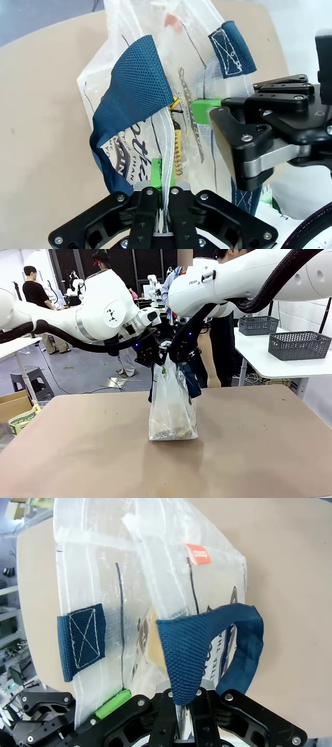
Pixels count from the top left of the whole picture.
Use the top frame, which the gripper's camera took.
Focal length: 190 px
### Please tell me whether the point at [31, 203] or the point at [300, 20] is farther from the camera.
The more distant is the point at [300, 20].

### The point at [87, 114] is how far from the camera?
Looks like 37.0 centimetres.

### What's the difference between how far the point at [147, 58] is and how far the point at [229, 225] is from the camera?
The point at [147, 58] sits 2.2 centimetres further back.

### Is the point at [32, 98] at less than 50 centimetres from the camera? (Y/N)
Y

